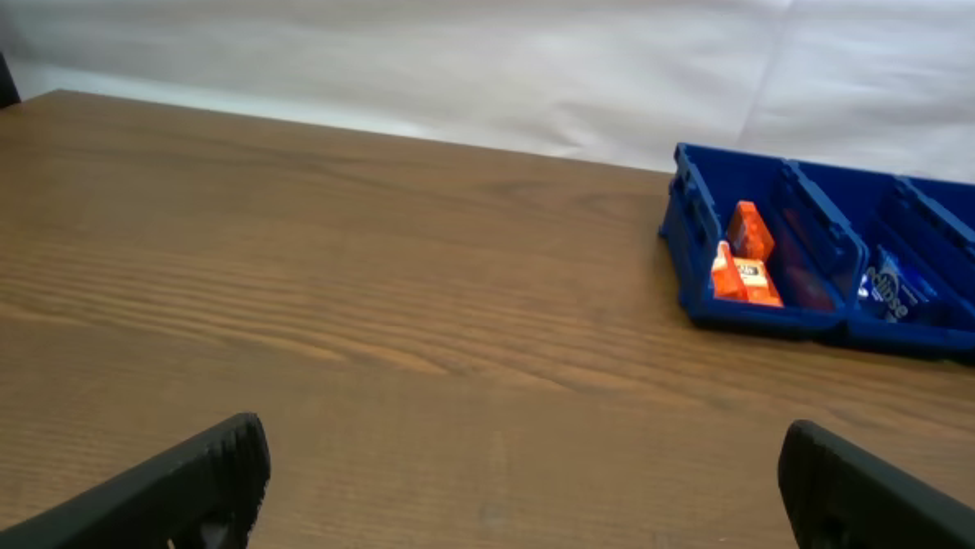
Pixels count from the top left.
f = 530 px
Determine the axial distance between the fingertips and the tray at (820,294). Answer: roughly 0.263 meters
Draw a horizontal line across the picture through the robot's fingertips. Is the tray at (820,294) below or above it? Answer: above
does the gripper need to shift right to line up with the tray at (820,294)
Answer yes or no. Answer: yes
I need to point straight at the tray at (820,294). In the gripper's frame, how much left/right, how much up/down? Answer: 0.199 meters to the right / 0.116 meters down
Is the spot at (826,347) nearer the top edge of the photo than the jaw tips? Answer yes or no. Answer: yes
